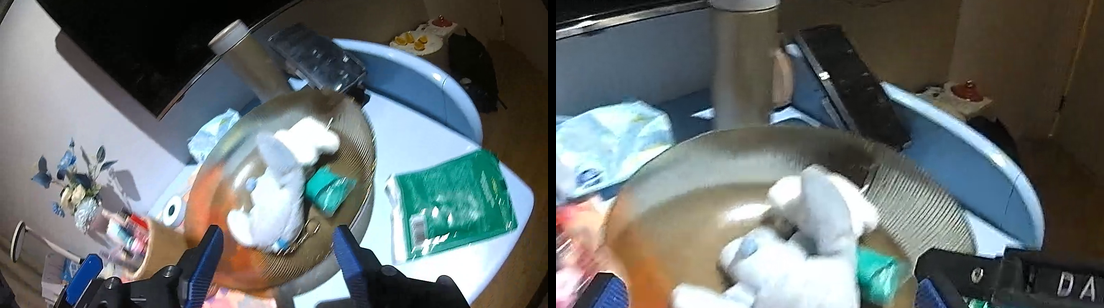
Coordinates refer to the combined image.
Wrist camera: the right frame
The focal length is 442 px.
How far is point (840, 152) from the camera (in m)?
0.42
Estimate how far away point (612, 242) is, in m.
0.29
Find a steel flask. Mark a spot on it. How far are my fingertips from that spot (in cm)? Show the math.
Where the fingertips would meet: pixel (767, 275), depth ≈ 13.1 cm
Steel flask: pixel (744, 48), depth ≈ 43.4 cm
Forward = object depth - fingertip depth = 43.4 - 13.1 = 30.3 cm
Right of the fingertips ≈ -2.3 cm
Down from the fingertips ≈ -14.7 cm
Distance = √(forward² + right² + down²) = √(30.3² + (-2.3)² + (-14.7)²) = 33.8 cm
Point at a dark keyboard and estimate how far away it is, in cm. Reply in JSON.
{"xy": [852, 87], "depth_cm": 44.8}
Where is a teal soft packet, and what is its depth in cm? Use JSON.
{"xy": [877, 274], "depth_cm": 31.8}
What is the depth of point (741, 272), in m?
0.32
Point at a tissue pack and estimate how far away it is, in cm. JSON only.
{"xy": [600, 145], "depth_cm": 41.3}
